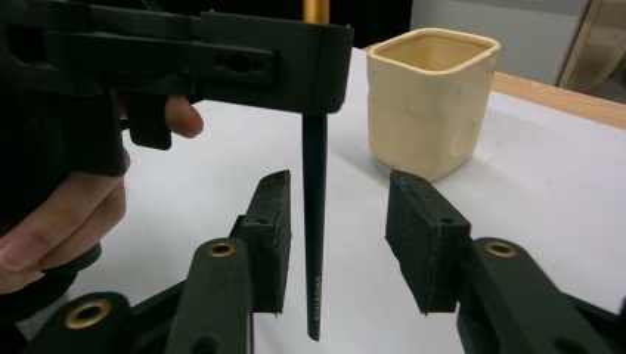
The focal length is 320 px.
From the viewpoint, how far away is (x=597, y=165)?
0.930 ft

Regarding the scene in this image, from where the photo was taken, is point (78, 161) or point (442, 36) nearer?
point (78, 161)

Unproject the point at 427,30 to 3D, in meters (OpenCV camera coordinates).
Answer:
(0.104, -0.133, 0.289)

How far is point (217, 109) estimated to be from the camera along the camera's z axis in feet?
1.525

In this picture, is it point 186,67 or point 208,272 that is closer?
point 208,272

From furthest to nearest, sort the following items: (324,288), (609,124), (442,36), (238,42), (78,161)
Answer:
(609,124) > (442,36) > (324,288) > (78,161) > (238,42)

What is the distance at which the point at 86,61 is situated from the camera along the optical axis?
0.067 meters

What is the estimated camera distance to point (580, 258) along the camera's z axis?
219 mm

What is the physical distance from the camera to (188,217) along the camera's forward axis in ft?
0.986

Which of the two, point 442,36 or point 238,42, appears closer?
point 238,42

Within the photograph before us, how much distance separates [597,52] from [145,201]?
1.665 m

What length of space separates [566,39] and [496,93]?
108.3 cm

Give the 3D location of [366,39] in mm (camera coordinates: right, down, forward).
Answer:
(228, -577, 1341)

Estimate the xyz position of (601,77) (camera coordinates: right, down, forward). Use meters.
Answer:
(1.318, -0.452, 1.454)

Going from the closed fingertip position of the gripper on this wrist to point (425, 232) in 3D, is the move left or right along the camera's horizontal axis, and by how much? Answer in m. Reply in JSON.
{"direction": "right", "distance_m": 0.018}

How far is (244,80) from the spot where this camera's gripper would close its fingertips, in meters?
0.051

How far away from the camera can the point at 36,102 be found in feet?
0.338

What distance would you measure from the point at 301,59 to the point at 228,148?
32.0cm

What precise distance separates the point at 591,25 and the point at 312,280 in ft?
4.901

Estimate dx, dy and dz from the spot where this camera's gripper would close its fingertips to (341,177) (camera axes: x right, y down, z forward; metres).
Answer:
(0.020, -0.005, 0.203)

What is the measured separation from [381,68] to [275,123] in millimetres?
191

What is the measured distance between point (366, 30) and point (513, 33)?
0.570 m

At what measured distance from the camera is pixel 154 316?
0.201 ft

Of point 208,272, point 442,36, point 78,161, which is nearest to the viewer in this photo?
point 208,272

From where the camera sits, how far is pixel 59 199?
0.385 feet

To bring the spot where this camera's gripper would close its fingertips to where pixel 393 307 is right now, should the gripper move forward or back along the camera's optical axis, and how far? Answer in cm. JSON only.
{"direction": "forward", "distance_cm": 9.8}

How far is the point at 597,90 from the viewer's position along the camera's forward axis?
144.7 cm
